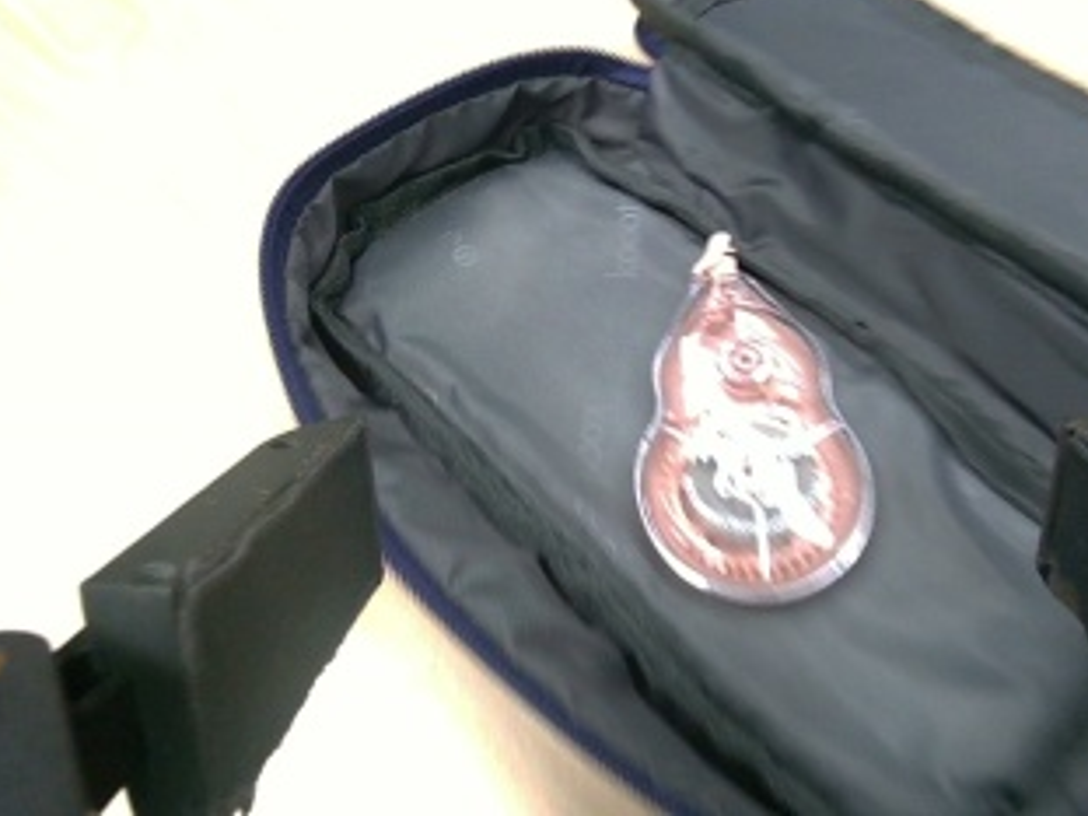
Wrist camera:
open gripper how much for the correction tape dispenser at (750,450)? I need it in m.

0.055 m

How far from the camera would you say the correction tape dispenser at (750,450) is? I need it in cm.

18.5 cm

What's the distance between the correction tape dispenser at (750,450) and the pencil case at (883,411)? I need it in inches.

1.4 in

